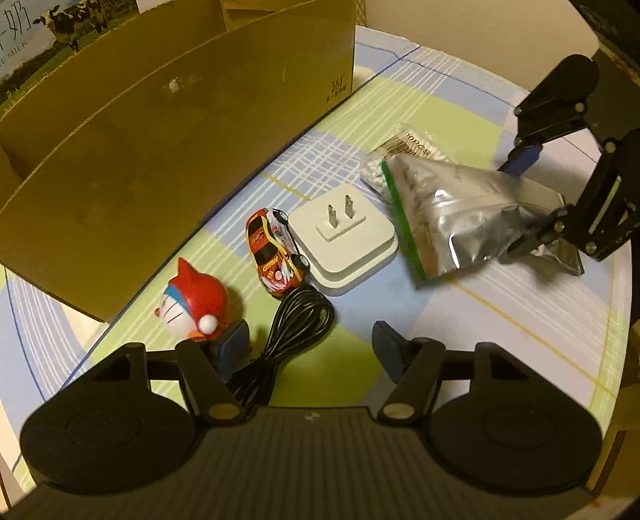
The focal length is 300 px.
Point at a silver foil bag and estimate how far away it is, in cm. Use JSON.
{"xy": [459, 215], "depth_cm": 15.5}
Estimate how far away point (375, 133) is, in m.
0.274
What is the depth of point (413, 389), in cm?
6.8
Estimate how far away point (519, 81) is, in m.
0.643
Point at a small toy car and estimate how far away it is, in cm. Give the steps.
Location: (281, 266)
Edge pixels: (254, 261), (294, 242)
Size in pixels = √((294 − 254)² + (261 − 242)²) = 44 px
Actual size ≈ 2.9 cm
Distance from the camera = focal length × actual size ÷ size in pixels = 300 × 2.9 ÷ 44 = 19.8 cm
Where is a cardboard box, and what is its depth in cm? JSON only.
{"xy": [156, 138], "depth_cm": 14.6}
